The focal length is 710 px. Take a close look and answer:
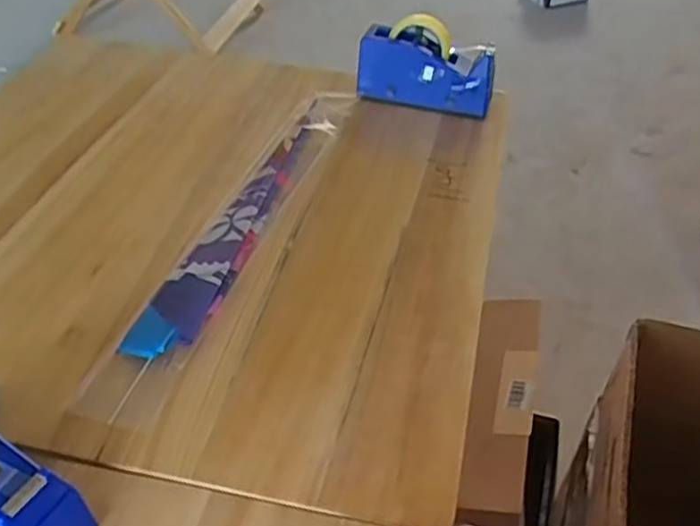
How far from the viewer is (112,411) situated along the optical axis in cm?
65.6

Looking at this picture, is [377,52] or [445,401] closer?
[445,401]

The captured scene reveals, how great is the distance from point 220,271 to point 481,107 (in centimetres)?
52.3

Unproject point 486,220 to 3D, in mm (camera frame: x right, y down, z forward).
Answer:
(183, -57, 944)

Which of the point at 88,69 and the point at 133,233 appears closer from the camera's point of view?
the point at 133,233

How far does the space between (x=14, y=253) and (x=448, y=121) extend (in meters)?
0.644

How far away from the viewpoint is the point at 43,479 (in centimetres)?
49.9

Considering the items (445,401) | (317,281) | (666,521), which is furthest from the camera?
(666,521)

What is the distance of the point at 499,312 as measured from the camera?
104.9 centimetres

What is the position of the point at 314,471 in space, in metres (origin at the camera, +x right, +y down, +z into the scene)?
(-0.032, 0.184, 0.624)

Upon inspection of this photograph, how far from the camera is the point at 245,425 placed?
661 mm

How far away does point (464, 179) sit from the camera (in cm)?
99.0

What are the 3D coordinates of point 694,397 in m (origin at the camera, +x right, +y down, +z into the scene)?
(0.444, 0.173, 0.906)

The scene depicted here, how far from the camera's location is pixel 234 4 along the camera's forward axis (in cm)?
265.4

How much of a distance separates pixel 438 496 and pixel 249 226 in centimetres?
39.9

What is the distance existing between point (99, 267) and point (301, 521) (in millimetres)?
387

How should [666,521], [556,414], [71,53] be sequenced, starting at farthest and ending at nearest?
[556,414], [71,53], [666,521]

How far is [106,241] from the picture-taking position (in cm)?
84.5

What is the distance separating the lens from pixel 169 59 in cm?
118.6

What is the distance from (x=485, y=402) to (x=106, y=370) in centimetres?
49.4

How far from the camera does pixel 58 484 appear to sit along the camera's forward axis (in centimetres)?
51.3

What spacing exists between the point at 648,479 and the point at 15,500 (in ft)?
2.674

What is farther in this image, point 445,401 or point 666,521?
point 666,521
